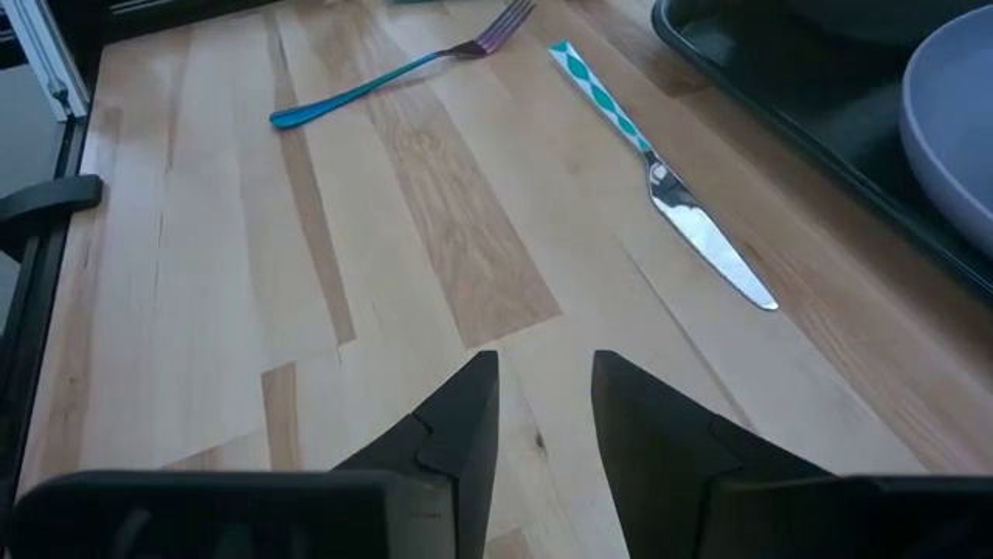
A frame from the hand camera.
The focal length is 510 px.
In the photo, the fork seen at (287, 118) is found to the left of the gripper.
In the wrist camera image, pointing straight at the tray seen at (815, 79) requires the gripper to move up.
Measured along the approach axis, the fingertips are short of the tray seen at (815, 79) by 23.5 cm.
The left/right gap between the gripper fingers and the tray seen at (815, 79) measures 18.3 cm right.
The up/down offset of the fork seen at (287, 118) from the tool axis, in the end effector's frame, is 4.1 cm up.
To center the knife seen at (674, 201) on the tool axis, the gripper moves 7.9 cm right and 0.5 cm up.
